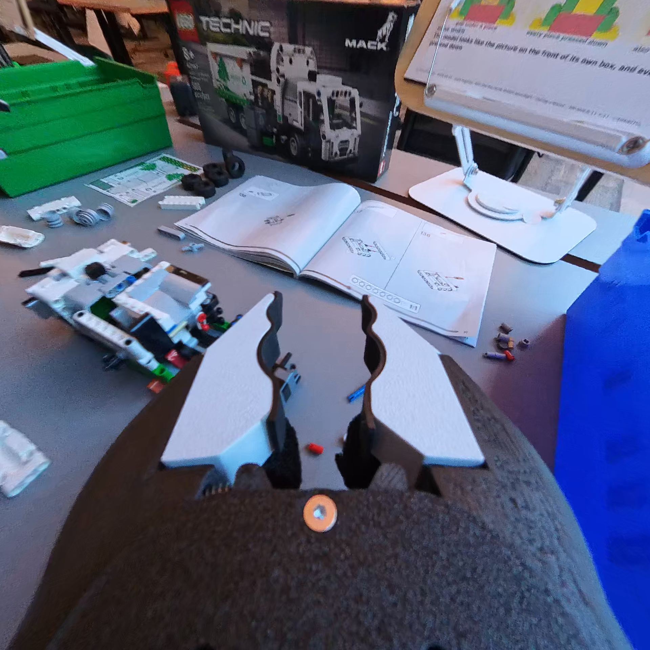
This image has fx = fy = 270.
How far away from the viewer does the spot at (188, 286) sit in inches? Roughly is fine. Format: JSON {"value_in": 8}
How far away from the viewer does the spot at (43, 447) sit in inches? Roughly is fine. Format: JSON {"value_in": 8}
How far away from the viewer does the spot at (600, 87) sit in inches? Roughly is fine. Format: JSON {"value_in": 9}
How far away from the viewer does the spot at (432, 134) sit in inches? Roughly is fine. Format: JSON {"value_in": 45}
